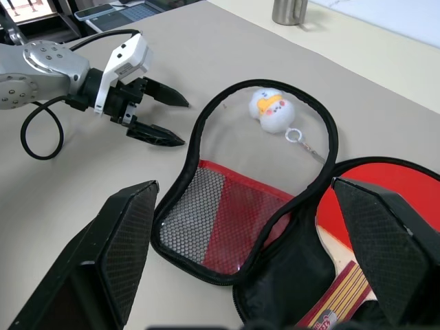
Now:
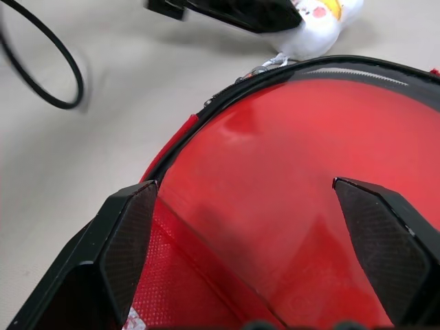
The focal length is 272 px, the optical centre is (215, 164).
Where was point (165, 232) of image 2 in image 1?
hidden
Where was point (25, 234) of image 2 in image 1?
[38, 230]
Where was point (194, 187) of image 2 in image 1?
hidden
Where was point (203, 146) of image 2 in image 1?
hidden
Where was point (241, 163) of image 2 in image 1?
hidden
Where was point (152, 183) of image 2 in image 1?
on the gripper
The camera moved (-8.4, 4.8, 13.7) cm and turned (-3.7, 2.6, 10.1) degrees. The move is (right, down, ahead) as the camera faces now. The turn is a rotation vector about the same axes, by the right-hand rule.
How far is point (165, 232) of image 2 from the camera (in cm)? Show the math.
Match in image 1: hidden, so can't triangulate
Estimated depth ≈ 11.5 cm
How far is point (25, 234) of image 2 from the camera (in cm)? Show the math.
Match in image 1: (38, 230)
Lens distortion: small
Corrected for the turn = (38, 230) rotated by (3.7, -2.6, -10.1) degrees = (36, 245)
Shift in x = 36 − 25 = 11 px
Pixels from centre = 36 − 215 = -179 px
Depth = (focal length × move right − pixels from centre × move ahead) ÷ shift = (272 × (-8.4) − (-179) × 13.7) ÷ 11 = (-2284.8 − (-2452.3)) ÷ 11 = 167.5 ÷ 11 = 15.2 cm
